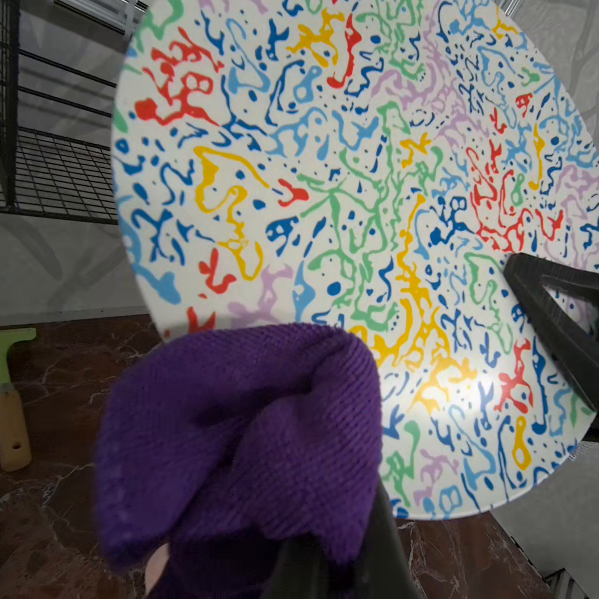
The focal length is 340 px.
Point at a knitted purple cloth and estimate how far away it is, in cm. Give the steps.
Pixel: (240, 440)
Endpoints: (96, 465), (380, 456)
Apparent size = √((380 − 96)² + (465 − 456)²) = 284 px
Actual size ≈ 5.8 cm
Distance from the camera = focal length × actual size ÷ apparent size = 340 × 5.8 ÷ 284 = 6.9 cm
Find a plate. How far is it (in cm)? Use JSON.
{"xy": [350, 148], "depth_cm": 14.3}
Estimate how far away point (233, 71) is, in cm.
12.6
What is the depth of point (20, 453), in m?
0.34
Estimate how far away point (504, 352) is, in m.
0.16
